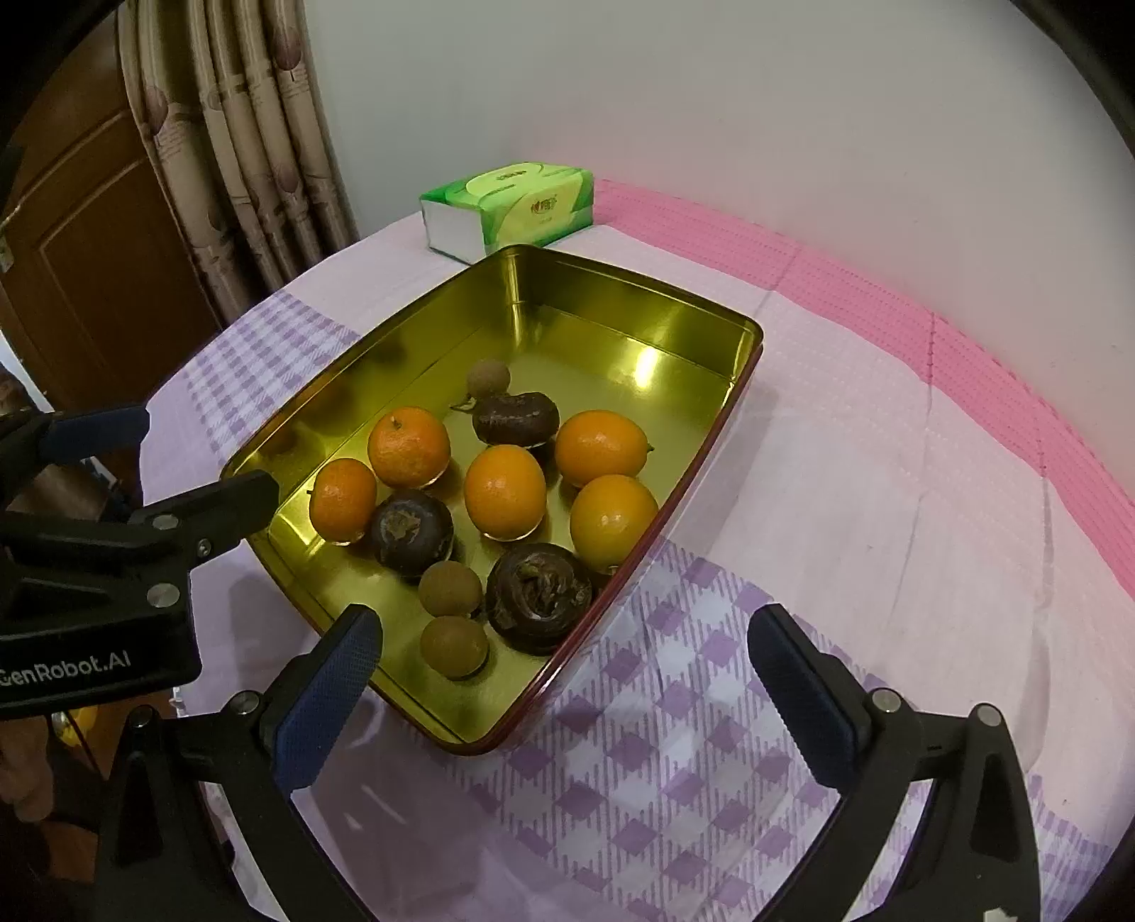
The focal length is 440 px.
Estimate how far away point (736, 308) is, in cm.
29.1
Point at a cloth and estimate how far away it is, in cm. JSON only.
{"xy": [884, 484], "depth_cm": 20.0}
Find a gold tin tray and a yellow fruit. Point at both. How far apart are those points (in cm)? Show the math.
Gold tin tray: pixel (589, 334), depth ≈ 26.9 cm
Yellow fruit: pixel (612, 510), depth ≈ 16.3 cm
Difference in the image plane ≈ 10.5 cm
Depth difference = 26.9 - 16.3 = 10.6 cm
Straight-line distance = √(difference in the image plane² + depth difference²) = √(10.5² + 10.6²) = 14.9 cm
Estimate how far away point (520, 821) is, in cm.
12.2
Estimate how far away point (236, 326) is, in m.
0.33
